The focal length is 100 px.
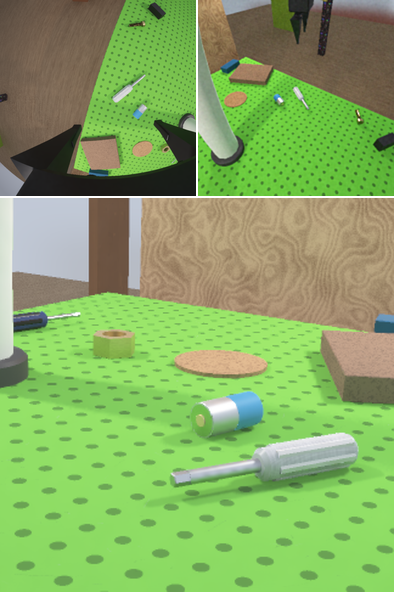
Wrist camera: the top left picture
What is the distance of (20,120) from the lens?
1.497 metres

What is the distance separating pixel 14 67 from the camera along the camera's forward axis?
1.302 metres

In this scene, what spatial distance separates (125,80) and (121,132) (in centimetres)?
19.0

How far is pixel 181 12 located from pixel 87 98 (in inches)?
46.16

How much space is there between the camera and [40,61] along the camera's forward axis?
1.212 metres

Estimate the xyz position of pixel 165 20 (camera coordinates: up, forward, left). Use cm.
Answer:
(30.2, 24.8, -25.0)

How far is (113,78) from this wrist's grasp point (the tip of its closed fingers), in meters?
0.240

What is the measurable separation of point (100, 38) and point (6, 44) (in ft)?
6.140

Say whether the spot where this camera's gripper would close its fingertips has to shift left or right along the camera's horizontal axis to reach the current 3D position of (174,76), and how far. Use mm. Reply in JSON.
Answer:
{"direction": "right", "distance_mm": 255}

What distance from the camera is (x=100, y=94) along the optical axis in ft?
1.126

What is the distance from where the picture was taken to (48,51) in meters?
1.169

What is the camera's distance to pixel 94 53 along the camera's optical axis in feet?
3.617

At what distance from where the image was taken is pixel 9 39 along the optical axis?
1.216 m

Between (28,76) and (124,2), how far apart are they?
5.622 ft

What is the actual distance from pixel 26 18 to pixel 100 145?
216.2cm

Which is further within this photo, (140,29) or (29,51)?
(29,51)

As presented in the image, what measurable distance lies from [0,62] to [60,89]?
1.669m

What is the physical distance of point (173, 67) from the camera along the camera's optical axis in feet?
0.937

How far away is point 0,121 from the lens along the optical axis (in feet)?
5.448

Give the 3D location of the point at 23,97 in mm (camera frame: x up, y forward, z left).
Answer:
(9, 1376, 1232)

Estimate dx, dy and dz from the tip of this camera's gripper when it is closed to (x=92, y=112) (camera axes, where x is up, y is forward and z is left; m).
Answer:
(-0.020, 0.253, 0.042)

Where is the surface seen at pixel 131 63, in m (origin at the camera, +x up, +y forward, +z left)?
(0.114, 0.308, -0.108)

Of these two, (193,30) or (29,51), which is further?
(29,51)
